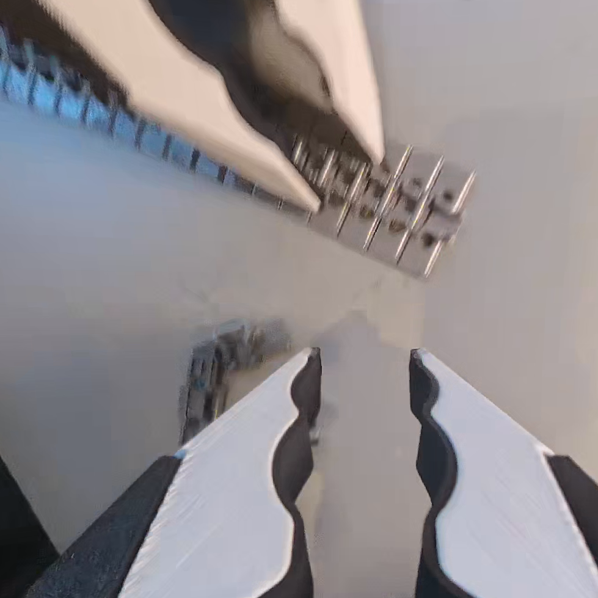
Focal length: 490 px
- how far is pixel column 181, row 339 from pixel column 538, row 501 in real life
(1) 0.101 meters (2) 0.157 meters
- (2) 0.157 meters
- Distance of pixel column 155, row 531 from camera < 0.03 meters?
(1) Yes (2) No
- (2) No
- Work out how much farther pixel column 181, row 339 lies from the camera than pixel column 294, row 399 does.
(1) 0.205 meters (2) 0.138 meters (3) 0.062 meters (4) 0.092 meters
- (4) 0.092 meters
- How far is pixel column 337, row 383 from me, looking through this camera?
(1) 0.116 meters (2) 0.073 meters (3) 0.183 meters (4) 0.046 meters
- (3) 0.183 meters
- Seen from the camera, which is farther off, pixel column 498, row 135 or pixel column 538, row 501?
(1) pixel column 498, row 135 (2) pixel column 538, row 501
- (1) pixel column 498, row 135
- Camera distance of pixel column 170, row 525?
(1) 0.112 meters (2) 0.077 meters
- (2) 0.077 meters
